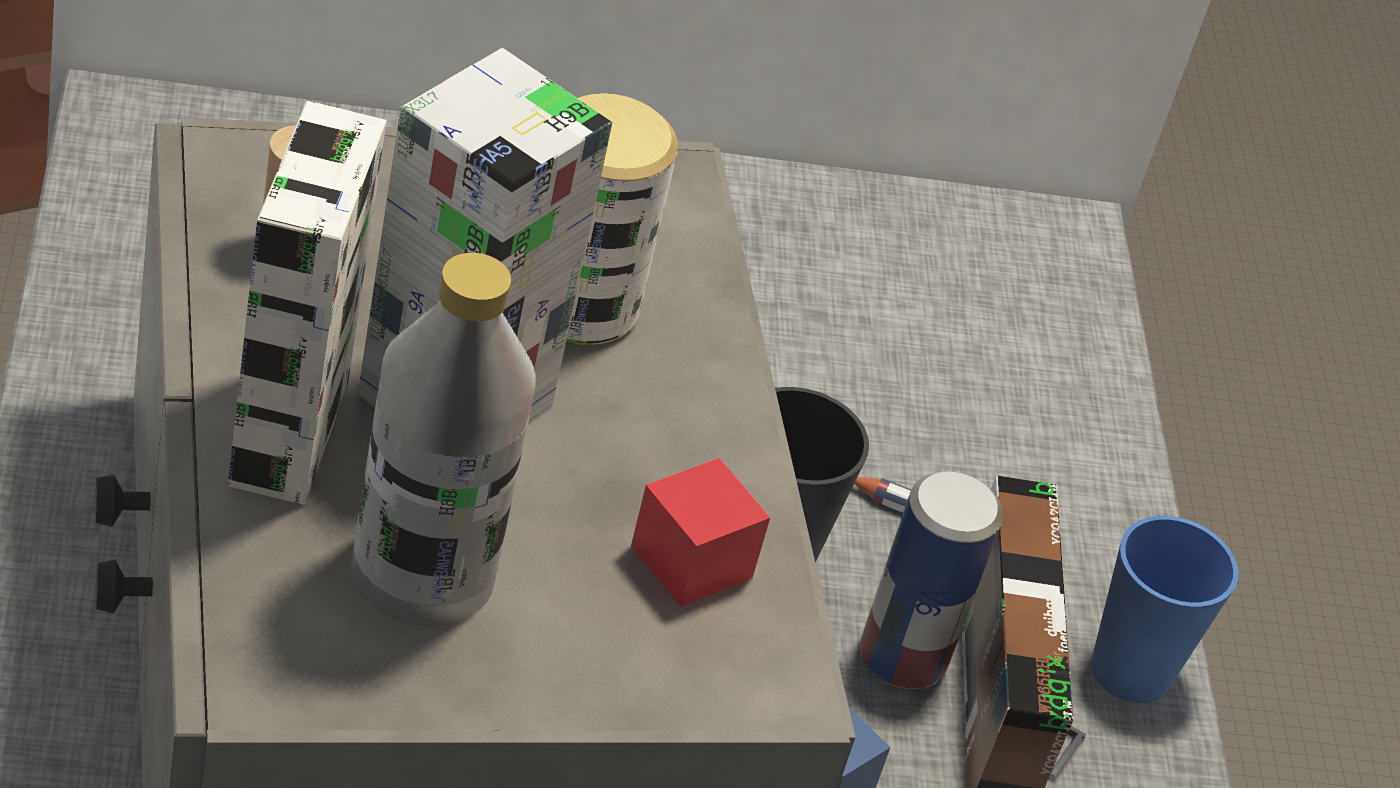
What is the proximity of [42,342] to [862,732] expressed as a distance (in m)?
0.55

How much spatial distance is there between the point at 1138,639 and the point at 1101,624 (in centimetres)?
3.7

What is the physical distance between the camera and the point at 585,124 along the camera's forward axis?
1403 millimetres

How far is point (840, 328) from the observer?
1.95 m

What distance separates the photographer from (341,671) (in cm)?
138.9

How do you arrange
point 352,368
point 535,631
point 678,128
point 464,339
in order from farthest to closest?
point 678,128 > point 352,368 > point 535,631 > point 464,339

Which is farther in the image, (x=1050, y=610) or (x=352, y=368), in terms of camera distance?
(x=1050, y=610)

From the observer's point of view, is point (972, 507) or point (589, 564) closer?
point (589, 564)

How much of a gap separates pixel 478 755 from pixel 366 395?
222 millimetres

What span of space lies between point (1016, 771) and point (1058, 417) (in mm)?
336

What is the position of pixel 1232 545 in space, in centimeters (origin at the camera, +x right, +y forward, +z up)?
(54.7, 309.5, -15.6)

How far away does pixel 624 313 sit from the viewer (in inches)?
61.66

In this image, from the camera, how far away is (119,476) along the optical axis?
1.74 metres

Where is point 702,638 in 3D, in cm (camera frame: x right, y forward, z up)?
(0.1, 144.5, -11.7)

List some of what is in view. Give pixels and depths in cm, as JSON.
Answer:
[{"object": "hex key", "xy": [1067, 752], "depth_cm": 171.7}, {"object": "box", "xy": [493, 197], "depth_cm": 137.8}]

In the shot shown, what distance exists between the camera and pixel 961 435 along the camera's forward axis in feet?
6.22

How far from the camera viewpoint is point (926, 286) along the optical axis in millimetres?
1992

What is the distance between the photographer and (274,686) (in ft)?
4.51
